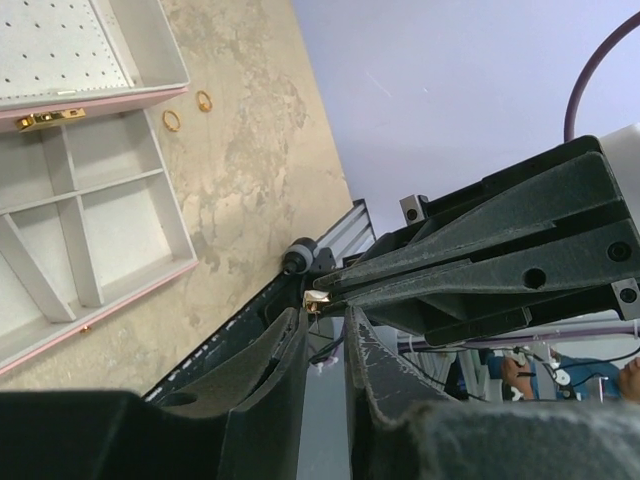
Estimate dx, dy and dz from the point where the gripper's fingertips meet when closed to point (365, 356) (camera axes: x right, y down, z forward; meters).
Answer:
(0.008, -0.001, -0.053)

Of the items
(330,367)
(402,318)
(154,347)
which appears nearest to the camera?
(402,318)

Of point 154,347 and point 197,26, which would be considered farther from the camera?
point 197,26

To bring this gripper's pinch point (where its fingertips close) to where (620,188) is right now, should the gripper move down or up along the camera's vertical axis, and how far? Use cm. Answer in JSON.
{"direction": "up", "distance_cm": 4.8}

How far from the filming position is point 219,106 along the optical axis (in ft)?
1.651

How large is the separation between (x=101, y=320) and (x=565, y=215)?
1.058ft

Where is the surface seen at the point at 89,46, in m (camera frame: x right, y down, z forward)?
(-0.144, -0.121, 0.278)

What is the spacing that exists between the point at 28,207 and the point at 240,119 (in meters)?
0.298

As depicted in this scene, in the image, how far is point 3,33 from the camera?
9.28 inches

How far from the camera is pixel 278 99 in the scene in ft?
2.044

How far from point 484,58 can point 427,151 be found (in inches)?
6.62

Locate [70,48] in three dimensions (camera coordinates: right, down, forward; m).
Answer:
(-0.150, -0.115, 0.267)

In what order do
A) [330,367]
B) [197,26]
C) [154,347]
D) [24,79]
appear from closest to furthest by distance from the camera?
[24,79] < [154,347] < [197,26] < [330,367]

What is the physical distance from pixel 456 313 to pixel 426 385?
0.117 meters

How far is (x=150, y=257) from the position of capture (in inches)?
14.84

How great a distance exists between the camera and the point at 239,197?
50.8cm

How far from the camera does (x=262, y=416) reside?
6.7 cm

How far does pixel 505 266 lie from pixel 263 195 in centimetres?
42.0

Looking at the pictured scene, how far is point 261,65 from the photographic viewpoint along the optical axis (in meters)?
0.598

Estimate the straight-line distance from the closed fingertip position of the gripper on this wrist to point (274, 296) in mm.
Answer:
383

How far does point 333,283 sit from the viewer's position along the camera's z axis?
149 millimetres

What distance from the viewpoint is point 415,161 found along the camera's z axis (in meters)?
0.748

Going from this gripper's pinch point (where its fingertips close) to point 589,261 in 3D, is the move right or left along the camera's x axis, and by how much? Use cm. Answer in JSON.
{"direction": "right", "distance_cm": 10.1}

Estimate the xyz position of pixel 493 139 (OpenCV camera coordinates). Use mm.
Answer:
(284, -164, 684)

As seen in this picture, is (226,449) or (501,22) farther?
(501,22)

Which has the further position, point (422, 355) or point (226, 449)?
point (422, 355)

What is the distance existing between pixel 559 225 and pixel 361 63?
632 mm
